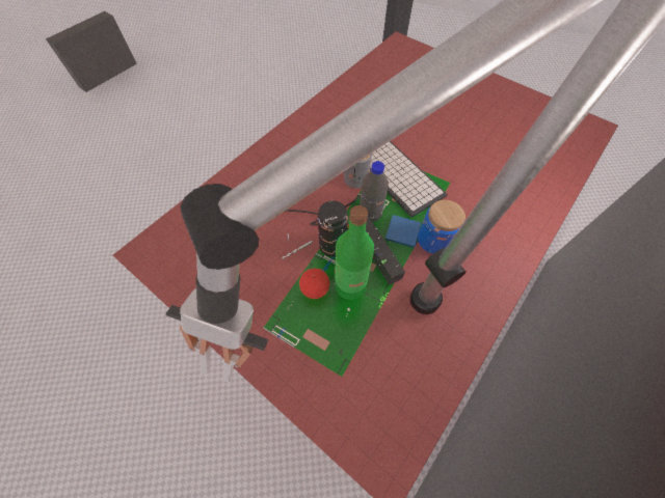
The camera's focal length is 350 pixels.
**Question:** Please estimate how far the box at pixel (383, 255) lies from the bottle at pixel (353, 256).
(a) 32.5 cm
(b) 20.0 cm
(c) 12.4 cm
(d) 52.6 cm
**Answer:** (b)

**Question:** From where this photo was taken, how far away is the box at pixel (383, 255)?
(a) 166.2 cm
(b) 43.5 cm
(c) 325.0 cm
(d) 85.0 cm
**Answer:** (d)

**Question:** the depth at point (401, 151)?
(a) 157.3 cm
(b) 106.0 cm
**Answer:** (b)

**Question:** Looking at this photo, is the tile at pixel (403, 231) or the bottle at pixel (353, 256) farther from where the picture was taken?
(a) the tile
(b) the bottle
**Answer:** (a)

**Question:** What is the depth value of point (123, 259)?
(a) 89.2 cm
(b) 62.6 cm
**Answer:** (a)

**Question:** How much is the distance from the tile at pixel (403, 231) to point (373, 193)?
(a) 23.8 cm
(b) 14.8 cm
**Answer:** (b)

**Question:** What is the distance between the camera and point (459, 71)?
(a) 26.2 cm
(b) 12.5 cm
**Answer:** (a)

